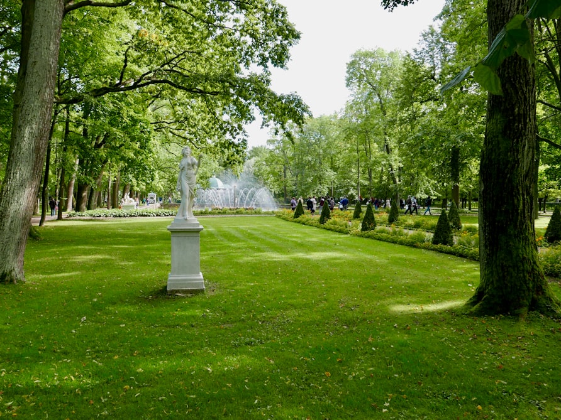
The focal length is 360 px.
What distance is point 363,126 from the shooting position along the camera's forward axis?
35.6 metres

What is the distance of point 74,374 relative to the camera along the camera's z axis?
3754 mm

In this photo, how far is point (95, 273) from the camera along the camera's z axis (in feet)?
28.0

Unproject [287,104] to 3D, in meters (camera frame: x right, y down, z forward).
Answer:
(0.21, -3.46, 11.82)

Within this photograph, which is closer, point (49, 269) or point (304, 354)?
point (304, 354)

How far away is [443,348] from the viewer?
14.6 feet

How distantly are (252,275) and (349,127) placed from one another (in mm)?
30867

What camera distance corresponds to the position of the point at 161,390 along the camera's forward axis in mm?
3488

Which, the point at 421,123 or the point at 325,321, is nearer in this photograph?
the point at 325,321

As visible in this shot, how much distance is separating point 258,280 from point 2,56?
16.4 m

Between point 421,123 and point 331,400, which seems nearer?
point 331,400

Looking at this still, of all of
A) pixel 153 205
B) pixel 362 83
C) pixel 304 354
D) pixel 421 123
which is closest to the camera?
pixel 304 354

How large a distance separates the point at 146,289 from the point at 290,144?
43953mm

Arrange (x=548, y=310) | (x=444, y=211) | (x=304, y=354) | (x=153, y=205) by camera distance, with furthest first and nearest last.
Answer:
1. (x=153, y=205)
2. (x=444, y=211)
3. (x=548, y=310)
4. (x=304, y=354)

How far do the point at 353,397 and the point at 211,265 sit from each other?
6820 millimetres

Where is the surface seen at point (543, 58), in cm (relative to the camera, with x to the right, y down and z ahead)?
(1289, -745, 1813)

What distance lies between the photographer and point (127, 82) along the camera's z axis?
52.3ft

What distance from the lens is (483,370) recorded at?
154 inches

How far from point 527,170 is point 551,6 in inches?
191

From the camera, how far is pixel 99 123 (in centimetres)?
1595

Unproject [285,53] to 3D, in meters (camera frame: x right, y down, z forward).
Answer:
(0.17, -5.22, 12.01)

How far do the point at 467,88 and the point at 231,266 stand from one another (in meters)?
15.9

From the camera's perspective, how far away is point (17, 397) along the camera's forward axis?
3.31 meters
